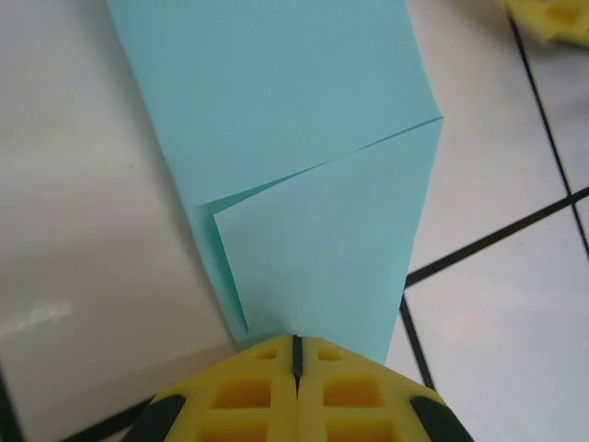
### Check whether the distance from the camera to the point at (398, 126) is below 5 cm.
no

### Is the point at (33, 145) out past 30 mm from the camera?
yes

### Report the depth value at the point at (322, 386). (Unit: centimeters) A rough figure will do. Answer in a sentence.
Looking through the camera, the point at (322, 386) is about 7 cm away.

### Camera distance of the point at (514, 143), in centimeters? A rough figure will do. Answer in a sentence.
From the lens, the point at (514, 143) is about 15 cm away.

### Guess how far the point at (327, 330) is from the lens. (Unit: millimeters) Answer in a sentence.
Looking through the camera, the point at (327, 330) is about 103 mm away.

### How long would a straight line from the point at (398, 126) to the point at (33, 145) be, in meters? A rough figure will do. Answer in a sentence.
Measured in 3D, the distance from the point at (398, 126) to the point at (33, 145) is 0.10 m.

